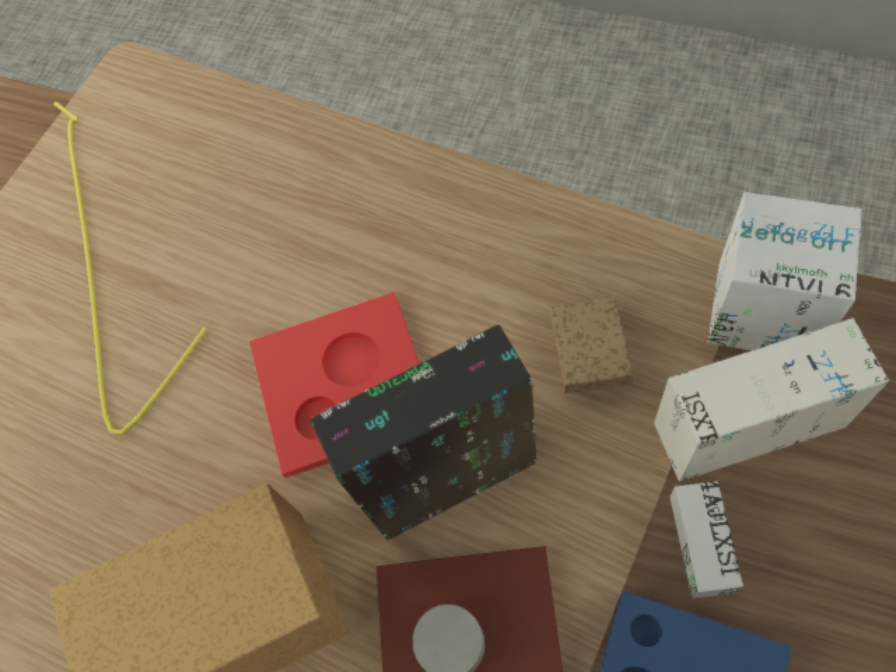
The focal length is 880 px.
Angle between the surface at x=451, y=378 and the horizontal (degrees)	0 degrees
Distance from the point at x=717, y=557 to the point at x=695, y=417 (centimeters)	8.0 cm
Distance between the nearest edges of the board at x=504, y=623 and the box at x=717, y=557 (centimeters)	7.4 cm
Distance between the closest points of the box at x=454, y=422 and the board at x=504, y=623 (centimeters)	1.5 cm
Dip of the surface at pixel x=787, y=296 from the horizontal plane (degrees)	89 degrees
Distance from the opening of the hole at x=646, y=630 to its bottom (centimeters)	0.7 cm
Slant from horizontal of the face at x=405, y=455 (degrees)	90 degrees
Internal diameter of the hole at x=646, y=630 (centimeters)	1.7 cm
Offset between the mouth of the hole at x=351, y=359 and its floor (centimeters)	0.7 cm
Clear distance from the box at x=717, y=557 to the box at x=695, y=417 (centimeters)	0.8 cm
